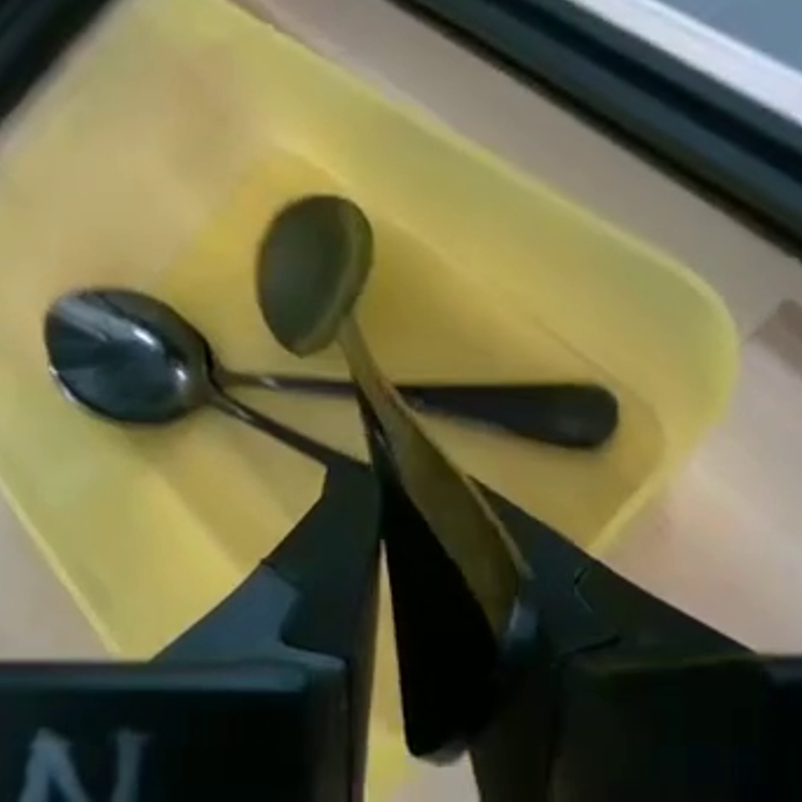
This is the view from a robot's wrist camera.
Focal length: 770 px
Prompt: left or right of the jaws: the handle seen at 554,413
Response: right

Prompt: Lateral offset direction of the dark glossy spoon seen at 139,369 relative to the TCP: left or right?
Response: left

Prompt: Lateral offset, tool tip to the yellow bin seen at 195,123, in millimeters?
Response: 59 millimeters left

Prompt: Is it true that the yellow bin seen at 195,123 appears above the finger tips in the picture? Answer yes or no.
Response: yes

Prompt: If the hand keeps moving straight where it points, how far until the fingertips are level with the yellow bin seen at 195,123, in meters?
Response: 0.16 meters

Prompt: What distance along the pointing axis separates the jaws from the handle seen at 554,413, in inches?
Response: 3 inches

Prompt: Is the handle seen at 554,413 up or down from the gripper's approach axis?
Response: down

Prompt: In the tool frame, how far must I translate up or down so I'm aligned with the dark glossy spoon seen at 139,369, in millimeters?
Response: 24 millimeters down

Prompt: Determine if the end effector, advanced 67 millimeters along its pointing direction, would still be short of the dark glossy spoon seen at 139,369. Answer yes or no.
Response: yes

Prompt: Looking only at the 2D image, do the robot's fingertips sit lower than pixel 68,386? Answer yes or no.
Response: yes

